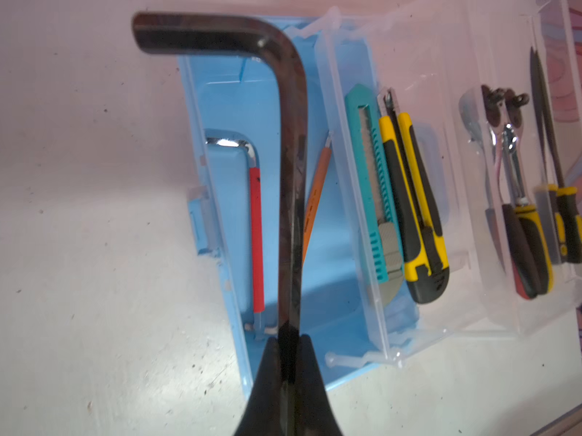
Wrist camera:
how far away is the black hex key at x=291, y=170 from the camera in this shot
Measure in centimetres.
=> Close to 7.2 centimetres.
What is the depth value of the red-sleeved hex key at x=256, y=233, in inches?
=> 9.2 inches from the camera.
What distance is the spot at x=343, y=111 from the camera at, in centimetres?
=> The depth is 17.9 centimetres.
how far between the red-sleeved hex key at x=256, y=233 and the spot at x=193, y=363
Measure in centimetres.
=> The distance is about 12.5 centimetres.
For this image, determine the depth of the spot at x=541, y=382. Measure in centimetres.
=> About 38.1 centimetres from the camera.
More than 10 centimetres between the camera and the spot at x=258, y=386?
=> No
